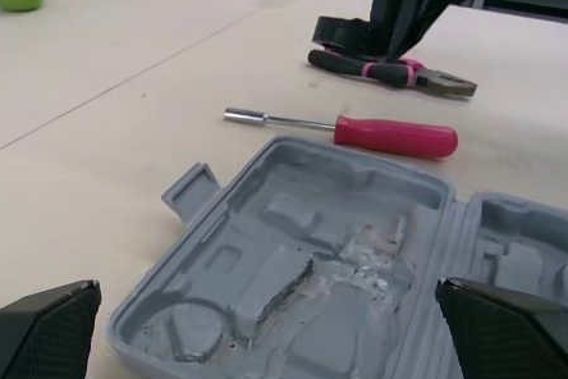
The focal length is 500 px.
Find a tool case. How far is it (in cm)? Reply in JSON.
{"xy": [288, 316], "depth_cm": 23.2}
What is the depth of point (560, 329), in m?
0.069
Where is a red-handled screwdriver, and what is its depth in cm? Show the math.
Pixel: (374, 135)
Edge pixels: (228, 119), (457, 144)
Size in pixels = √((457 - 228)² + (144 - 119)²) = 230 px
Actual size ≈ 17.0 cm
Depth = focal length × actual size / size in pixels = 500 × 17.0 / 230 = 37.0 cm
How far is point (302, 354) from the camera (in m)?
0.217
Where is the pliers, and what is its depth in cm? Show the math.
Pixel: (404, 73)
Edge pixels: (309, 60), (475, 83)
Size in pixels = √((475 - 309)² + (83 - 60)²) = 168 px
Actual size ≈ 15.1 cm
Depth = focal length × actual size / size in pixels = 500 × 15.1 / 168 = 44.9 cm
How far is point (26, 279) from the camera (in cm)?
25.7
